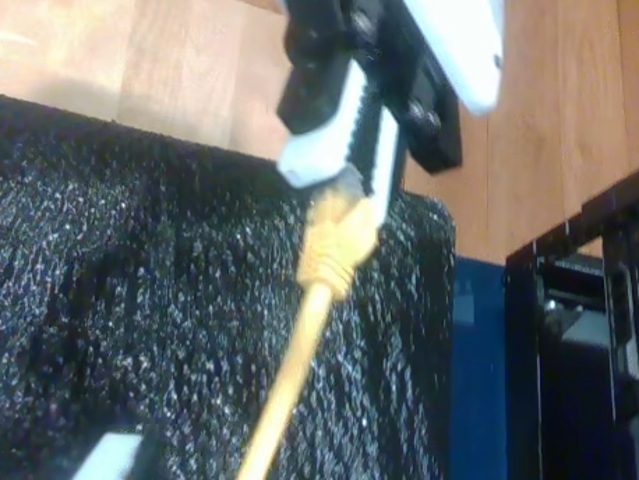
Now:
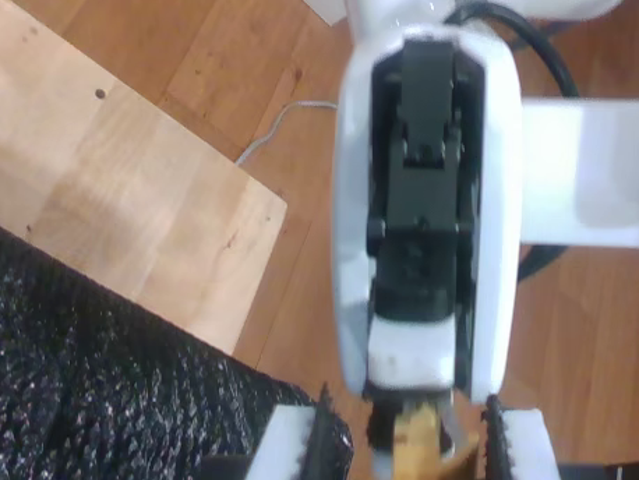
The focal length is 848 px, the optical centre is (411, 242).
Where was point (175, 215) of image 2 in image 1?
[235, 73]
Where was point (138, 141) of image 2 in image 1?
[180, 18]
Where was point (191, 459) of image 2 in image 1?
hidden
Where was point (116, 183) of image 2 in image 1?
[174, 61]
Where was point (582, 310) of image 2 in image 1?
out of view
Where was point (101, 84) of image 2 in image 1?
out of view
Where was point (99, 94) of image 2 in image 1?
out of view
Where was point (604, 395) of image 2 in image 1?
out of view
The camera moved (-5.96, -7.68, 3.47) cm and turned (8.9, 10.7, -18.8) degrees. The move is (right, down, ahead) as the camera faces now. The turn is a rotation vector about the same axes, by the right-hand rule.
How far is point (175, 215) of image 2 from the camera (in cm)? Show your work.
In image 1: (235, 73)
Lens distortion: small
Corrected for the turn = (235, 73) rotated by (-8.9, -10.7, 18.8) degrees = (116, 125)
Shift in y = 125 − 215 = -90 px
Pixels from centre = 125 − 242 = -117 px
Depth = (focal length × move down − pixels from centre × move ahead) ÷ shift = (848 × (-7.68) − (-117) × 3.47) ÷ (-90) = (-6512.64 − (-405.99)) ÷ (-90) = -6106.65 ÷ (-90) = 67.9 cm
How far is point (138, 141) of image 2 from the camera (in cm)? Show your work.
In image 1: (180, 18)
Lens distortion: small
Corrected for the turn = (180, 18) rotated by (-8.9, -10.7, 18.8) degrees = (81, 54)
Shift in y = 54 − 141 = -87 px
Pixels from centre = 54 − 242 = -188 px
Depth = (focal length × move down − pixels from centre × move ahead) ÷ shift = (848 × (-7.68) − (-188) × 3.47) ÷ (-87) = (-6512.64 − (-652.36)) ÷ (-87) = -5860.28 ÷ (-87) = 67.4 cm
